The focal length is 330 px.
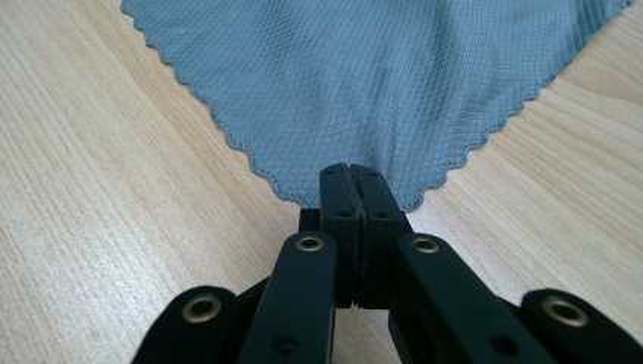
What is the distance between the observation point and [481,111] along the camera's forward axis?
0.457ft

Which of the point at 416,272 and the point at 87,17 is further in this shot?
the point at 87,17

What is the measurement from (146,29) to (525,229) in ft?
0.584

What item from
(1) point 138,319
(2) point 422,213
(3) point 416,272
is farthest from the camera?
(2) point 422,213

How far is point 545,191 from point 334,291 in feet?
0.341

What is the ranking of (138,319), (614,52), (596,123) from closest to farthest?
(138,319) → (596,123) → (614,52)

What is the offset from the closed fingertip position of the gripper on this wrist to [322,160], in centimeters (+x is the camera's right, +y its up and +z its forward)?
(-0.8, 1.4, 0.6)

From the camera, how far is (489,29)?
165mm

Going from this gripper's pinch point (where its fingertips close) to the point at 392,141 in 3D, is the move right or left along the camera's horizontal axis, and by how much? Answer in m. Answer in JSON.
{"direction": "right", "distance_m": 0.019}

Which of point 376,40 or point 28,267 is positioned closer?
point 28,267

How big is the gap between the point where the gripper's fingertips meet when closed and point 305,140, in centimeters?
3.0

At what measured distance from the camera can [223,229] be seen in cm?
10.9

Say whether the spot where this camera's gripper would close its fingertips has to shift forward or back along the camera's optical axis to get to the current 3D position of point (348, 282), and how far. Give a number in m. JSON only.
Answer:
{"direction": "back", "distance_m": 0.035}

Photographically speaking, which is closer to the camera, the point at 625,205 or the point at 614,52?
the point at 625,205

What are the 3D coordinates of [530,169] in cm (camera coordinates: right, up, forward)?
(8.1, 0.5, 12.7)

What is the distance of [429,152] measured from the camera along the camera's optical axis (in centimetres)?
12.8

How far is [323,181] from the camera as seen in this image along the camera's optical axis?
0.308 feet

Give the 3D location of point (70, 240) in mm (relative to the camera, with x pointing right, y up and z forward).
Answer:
(-79, -19, 104)

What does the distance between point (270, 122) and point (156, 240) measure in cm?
5.9

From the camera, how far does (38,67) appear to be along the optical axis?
0.136 meters

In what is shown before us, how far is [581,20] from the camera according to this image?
17.3 centimetres

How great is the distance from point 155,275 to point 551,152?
0.152 m

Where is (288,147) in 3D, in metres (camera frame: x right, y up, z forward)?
(-0.012, 0.013, 0.125)

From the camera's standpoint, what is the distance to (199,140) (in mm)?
124

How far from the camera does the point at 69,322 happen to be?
9.3 cm

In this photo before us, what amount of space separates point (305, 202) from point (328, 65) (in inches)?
2.74

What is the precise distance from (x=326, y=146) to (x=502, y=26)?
0.119 metres
